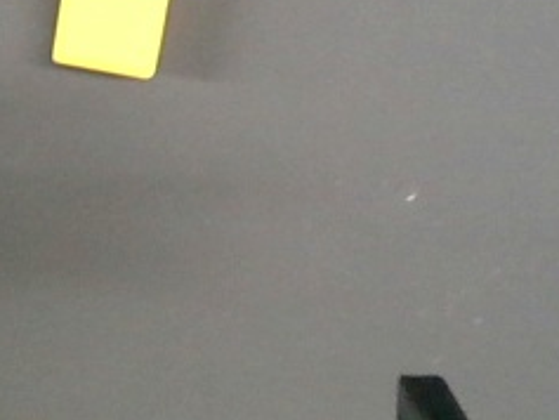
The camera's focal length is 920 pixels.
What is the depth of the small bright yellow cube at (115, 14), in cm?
44.2
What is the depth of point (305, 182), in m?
0.508
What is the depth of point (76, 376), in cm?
54.1
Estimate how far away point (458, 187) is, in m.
0.506
